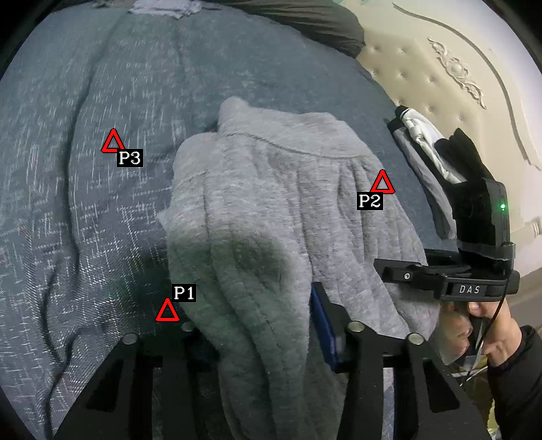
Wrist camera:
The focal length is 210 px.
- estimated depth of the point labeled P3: 11.5 cm
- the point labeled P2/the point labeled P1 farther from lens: the point labeled P2
